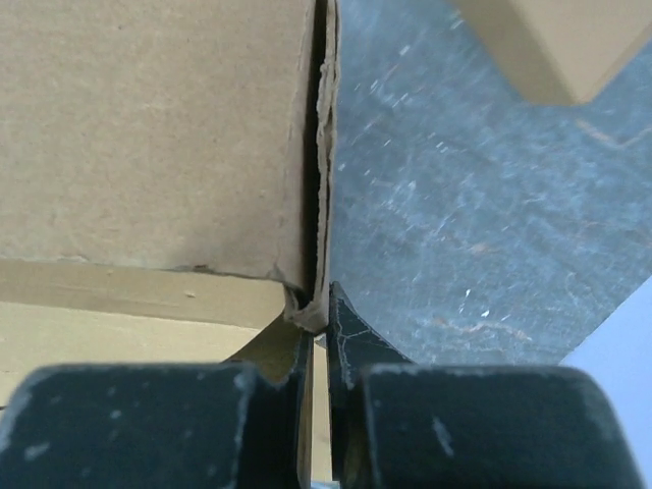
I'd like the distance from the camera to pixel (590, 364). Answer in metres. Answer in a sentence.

From the lens, pixel (590, 364) is about 0.577 m away.

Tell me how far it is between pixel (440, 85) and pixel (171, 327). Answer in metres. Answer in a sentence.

Pixel (440, 85) and pixel (171, 327) are 0.303 m apart.

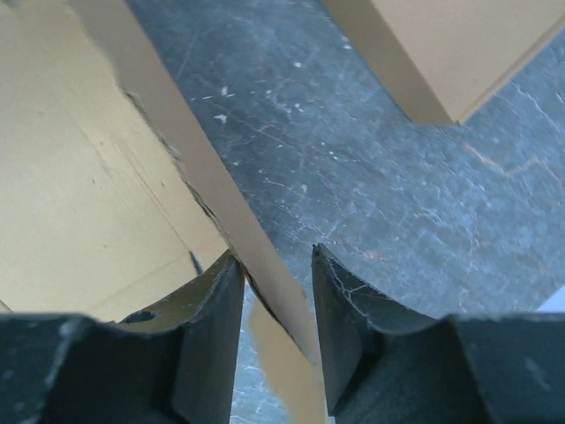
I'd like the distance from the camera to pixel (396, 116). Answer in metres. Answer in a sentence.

From the lens, pixel (396, 116) is about 0.368 m away.

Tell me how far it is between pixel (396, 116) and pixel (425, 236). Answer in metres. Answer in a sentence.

Pixel (396, 116) and pixel (425, 236) are 0.152 m apart.

